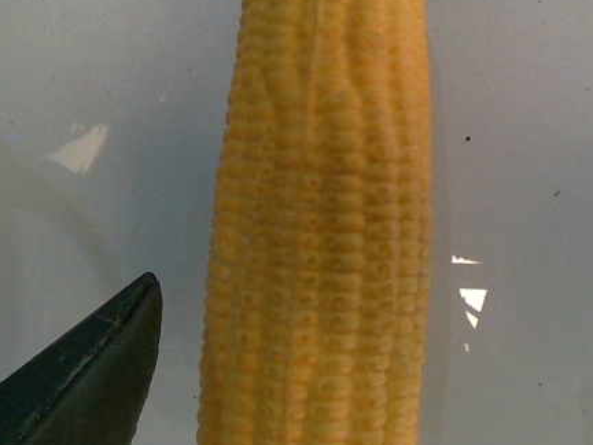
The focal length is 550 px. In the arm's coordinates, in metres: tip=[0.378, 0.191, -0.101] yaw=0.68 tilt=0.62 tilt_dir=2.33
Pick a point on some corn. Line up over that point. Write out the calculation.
Corn: pixel (328, 183)
Where the gripper would land: (382, 293)
Gap right in the picture ≈ -0.011 m
Gap up in the picture ≈ 0.022 m
Picture right, in the arm's axes = (cos(yaw), sin(yaw)) = (cos(0.68), sin(0.68)) = (0.778, 0.629)
Picture up, in the arm's axes = (-sin(yaw), cos(yaw)) = (-0.629, 0.778)
Move = gap right · picture right + gap up · picture up = -0.011 · (0.778, 0.629) + 0.022 · (-0.629, 0.778) = (-0.022, 0.010) m
Target = tip + move = (0.378, 0.191) + (-0.022, 0.010) = (0.356, 0.201) m
Length of the move = √((-0.022)² + 0.010²) = 0.024 m
Already lined up (within 0.02 m)? 0.024 ≥ 0.02, so no
